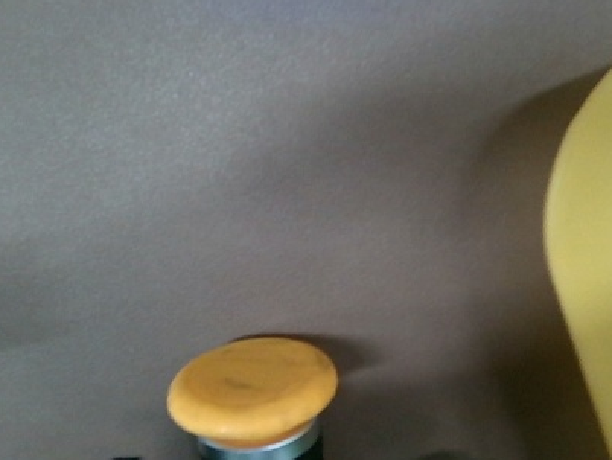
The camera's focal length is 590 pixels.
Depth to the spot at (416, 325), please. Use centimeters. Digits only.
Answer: 14
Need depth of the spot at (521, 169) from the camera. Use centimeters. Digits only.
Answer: 13
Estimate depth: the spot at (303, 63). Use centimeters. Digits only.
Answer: 14
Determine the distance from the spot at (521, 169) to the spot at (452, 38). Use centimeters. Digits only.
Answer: 3
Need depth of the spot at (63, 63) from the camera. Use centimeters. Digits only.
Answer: 15
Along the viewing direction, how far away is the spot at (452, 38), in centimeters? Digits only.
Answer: 13
